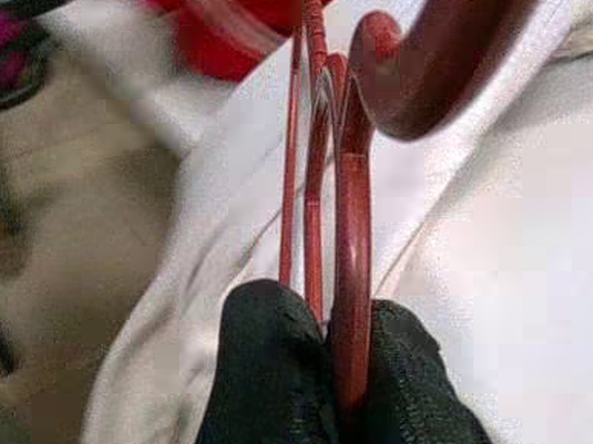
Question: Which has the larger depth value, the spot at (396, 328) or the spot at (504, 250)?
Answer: The spot at (504, 250).

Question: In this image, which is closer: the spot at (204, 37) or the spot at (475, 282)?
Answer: The spot at (475, 282).

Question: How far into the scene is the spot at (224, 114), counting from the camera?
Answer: ~0.344 m.

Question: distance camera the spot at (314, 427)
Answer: ~0.062 m.

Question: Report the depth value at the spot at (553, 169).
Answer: ~0.352 m.

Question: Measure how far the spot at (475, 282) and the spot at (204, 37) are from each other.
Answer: ~0.200 m.

